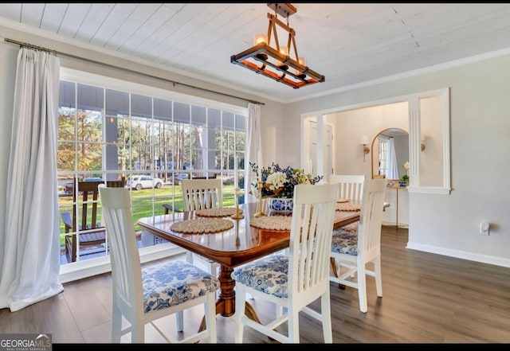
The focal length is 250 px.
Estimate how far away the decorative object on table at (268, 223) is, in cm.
173.9
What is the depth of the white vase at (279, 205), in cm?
213.3
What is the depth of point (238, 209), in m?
1.953
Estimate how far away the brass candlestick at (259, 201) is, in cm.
200.4
